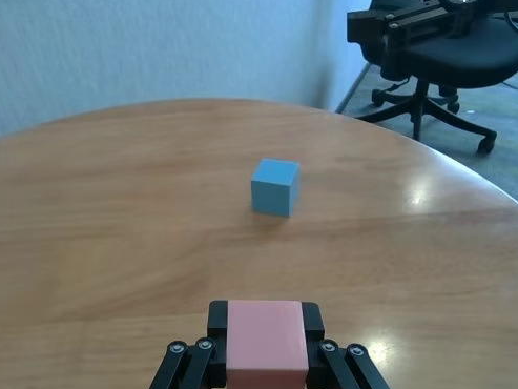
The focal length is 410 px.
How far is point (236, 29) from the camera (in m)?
0.922
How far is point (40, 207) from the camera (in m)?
0.346
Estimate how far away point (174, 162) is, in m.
0.383
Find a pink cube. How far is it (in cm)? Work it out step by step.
Location: (267, 342)
Edges: (227, 347), (306, 347)
Apparent size = 306 - 227 = 79 px
Real size ≈ 2.7 cm
Distance from the camera = focal length · real size / apparent size = 410 · 2.7 / 79 = 14.0 cm
